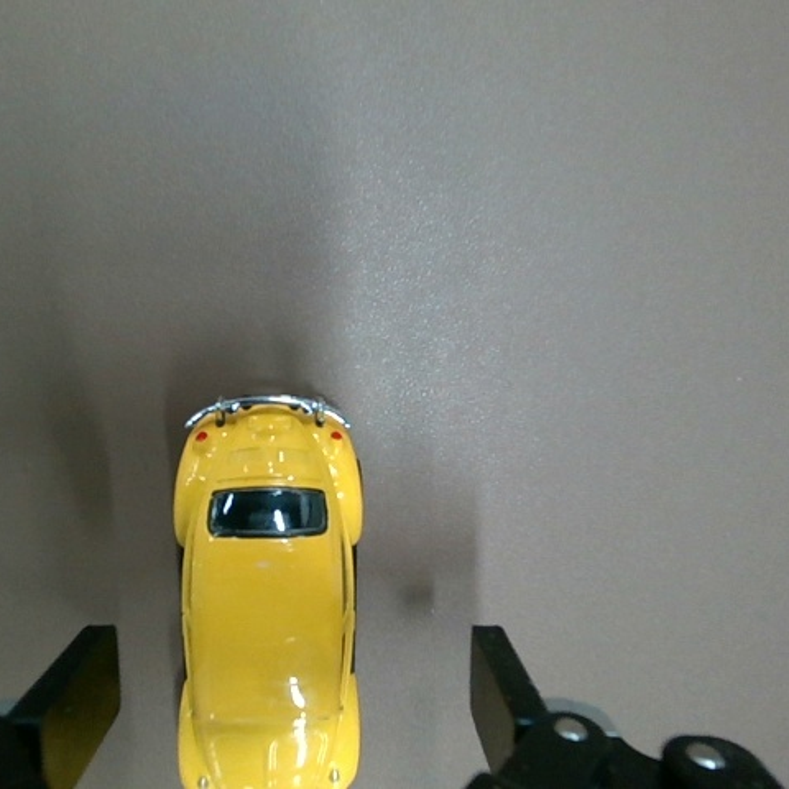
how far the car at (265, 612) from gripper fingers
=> About 3.2 centimetres
